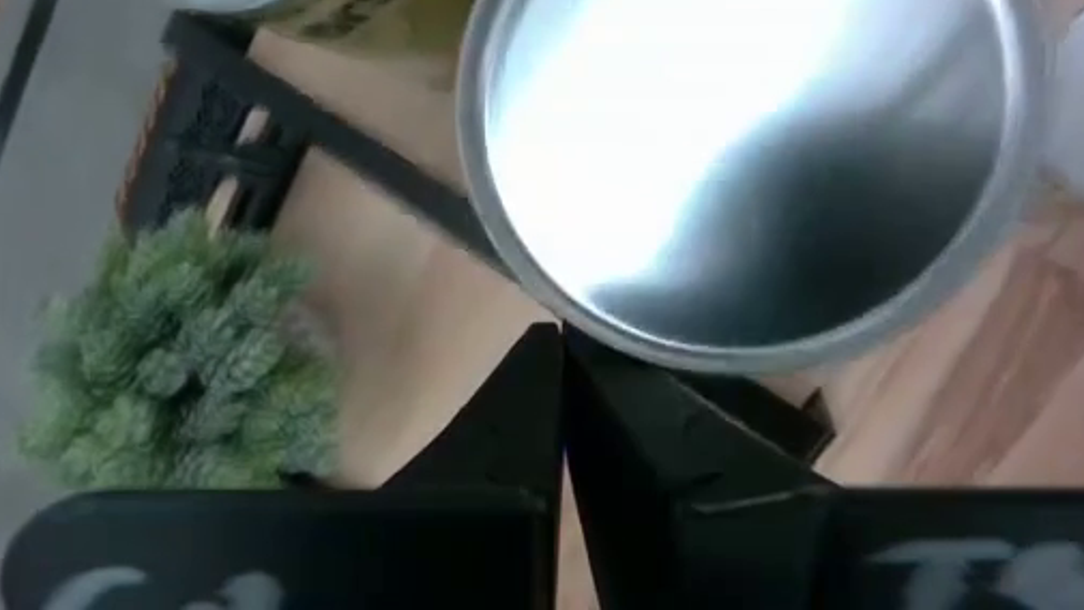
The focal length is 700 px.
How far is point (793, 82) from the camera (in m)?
0.082
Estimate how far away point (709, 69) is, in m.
0.084
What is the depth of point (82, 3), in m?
1.478
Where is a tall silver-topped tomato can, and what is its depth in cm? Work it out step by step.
Position in the image: (754, 80)
Opposite edges: (460, 104), (1046, 104)
Span in the image = 1046 - 460 = 586 px
Physical span ≈ 6.7 cm
Distance from the camera = focal length × physical span / span in the image = 700 × 6.7 / 586 = 8.0 cm
